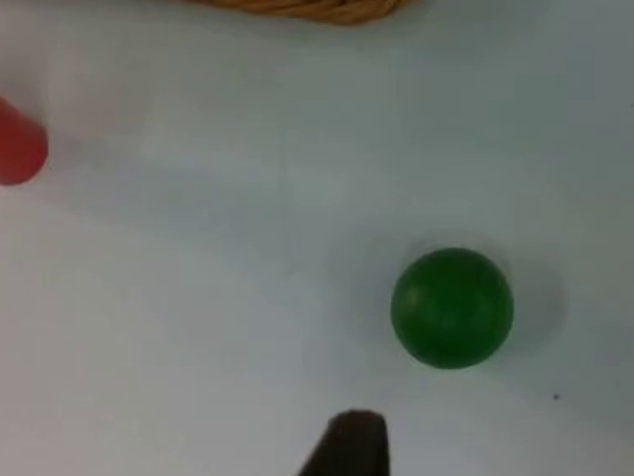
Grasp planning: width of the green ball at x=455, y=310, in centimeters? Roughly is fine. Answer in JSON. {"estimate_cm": 4}
